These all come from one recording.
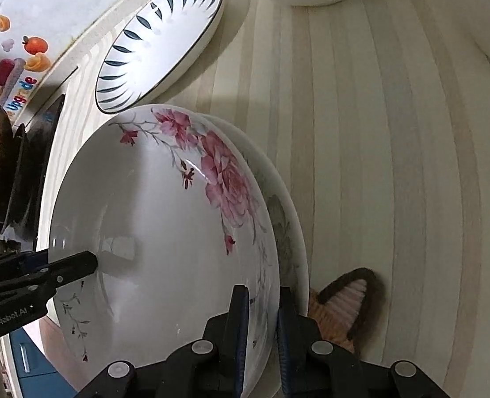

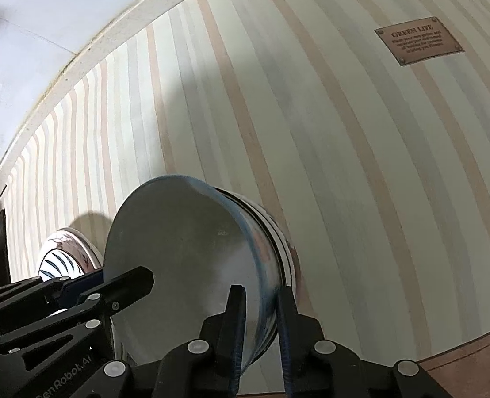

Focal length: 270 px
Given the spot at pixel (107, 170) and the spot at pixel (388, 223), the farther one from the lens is the spot at pixel (107, 170).
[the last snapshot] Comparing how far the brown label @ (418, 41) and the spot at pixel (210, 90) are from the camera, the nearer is the brown label @ (418, 41).
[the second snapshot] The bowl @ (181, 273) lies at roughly 17.4 cm from the camera.
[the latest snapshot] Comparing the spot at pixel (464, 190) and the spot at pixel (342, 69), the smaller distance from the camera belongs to the spot at pixel (464, 190).
